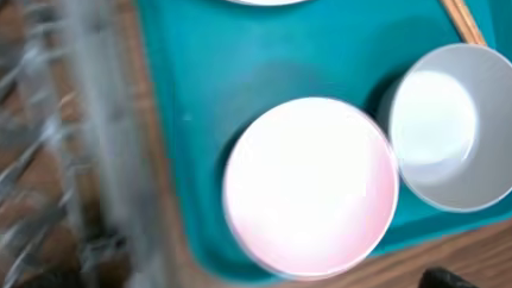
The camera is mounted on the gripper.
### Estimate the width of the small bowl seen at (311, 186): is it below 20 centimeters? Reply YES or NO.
YES

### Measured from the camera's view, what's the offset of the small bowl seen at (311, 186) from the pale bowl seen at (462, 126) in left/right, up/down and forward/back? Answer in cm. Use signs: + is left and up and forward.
[13.3, -4.7, -2.7]

